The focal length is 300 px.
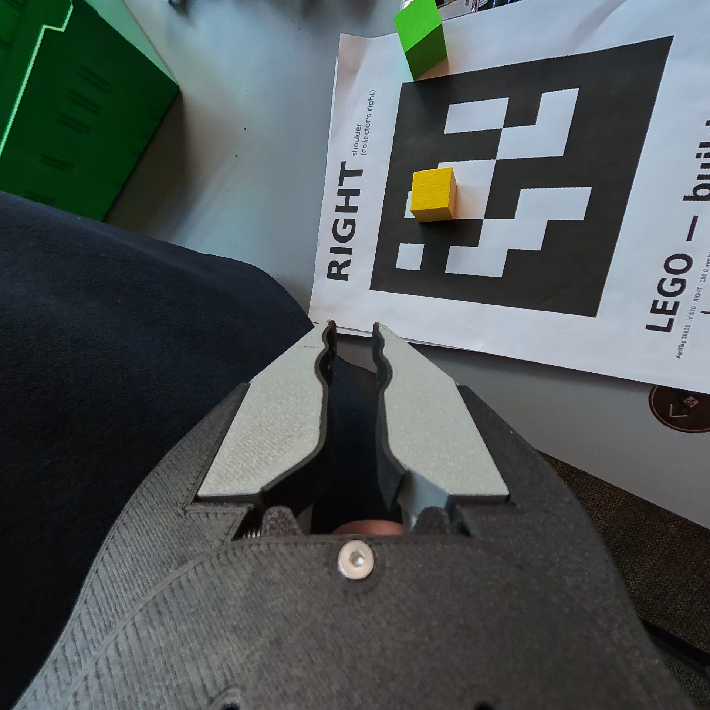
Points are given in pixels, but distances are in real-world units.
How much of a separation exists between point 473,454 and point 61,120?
0.44 m

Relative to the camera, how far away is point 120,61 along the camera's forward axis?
0.881 ft

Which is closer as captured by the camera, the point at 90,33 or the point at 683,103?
the point at 683,103

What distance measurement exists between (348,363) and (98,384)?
16.7 centimetres

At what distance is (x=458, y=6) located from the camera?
0.20 metres

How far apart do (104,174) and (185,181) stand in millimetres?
104

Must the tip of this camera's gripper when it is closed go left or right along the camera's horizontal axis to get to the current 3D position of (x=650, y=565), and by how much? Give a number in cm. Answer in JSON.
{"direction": "right", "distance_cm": 70.9}

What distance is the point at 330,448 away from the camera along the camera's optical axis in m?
0.08

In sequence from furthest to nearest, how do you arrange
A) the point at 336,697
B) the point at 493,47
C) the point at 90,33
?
the point at 90,33
the point at 493,47
the point at 336,697

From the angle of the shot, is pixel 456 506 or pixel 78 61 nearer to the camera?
pixel 456 506

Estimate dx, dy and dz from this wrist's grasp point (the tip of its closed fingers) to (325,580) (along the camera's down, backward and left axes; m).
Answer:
(0.050, 0.106, 0.004)

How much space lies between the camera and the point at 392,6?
0.22 metres

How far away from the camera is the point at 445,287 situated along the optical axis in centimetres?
21.8

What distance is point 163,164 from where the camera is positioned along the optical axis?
0.33 metres

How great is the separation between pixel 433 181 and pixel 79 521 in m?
0.24

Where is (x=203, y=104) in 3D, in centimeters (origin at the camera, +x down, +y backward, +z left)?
(-25.5, -30.3, 15.5)

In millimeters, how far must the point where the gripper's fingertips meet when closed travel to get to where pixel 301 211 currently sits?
166

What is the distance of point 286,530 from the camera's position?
57mm

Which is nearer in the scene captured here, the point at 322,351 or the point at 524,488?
the point at 524,488

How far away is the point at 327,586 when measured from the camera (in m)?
0.05

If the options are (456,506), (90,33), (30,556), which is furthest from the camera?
(90,33)

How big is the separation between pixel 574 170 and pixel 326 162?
179 millimetres

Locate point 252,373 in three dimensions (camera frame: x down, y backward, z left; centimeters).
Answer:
(1.0, -16.9, 5.8)

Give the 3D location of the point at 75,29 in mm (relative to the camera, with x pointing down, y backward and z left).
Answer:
(-259, -237, 222)

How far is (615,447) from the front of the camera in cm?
18.3

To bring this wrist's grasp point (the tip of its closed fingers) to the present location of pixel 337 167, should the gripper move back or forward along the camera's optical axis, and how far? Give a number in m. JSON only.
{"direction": "forward", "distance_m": 0.094}

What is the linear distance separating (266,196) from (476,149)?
18.2 centimetres
